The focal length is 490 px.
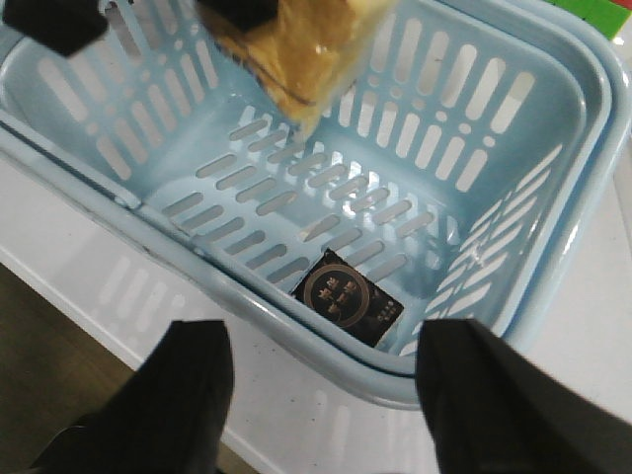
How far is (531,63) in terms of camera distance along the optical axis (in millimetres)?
283

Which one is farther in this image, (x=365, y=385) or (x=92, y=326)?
(x=92, y=326)

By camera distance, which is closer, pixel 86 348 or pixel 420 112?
pixel 420 112

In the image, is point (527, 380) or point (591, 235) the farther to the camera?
point (591, 235)

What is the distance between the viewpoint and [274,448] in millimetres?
346

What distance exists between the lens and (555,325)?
0.386 meters

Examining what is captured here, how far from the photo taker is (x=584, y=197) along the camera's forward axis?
0.222 m

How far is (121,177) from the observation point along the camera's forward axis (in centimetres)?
39.2

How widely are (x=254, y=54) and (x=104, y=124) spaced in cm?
17.0

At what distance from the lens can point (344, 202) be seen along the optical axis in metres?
0.420

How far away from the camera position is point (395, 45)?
1.081 feet

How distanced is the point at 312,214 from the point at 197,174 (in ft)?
0.353

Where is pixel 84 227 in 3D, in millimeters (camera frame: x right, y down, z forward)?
(-193, 2, 414)

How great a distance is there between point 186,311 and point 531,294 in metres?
0.268

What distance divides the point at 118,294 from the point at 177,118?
0.154m

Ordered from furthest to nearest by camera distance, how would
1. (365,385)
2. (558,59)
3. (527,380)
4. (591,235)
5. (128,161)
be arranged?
1. (591,235)
2. (128,161)
3. (558,59)
4. (365,385)
5. (527,380)

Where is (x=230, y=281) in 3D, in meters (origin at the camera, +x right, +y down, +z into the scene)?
(-0.034, 0.023, 0.201)

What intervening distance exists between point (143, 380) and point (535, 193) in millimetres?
231

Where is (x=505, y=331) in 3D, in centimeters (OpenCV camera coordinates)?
(7.7, 4.3, 19.7)

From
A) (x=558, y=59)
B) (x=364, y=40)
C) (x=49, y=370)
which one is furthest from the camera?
(x=49, y=370)

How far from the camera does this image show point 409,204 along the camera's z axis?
0.421 meters

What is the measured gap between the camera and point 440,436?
0.301 feet

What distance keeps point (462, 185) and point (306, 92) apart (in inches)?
8.07
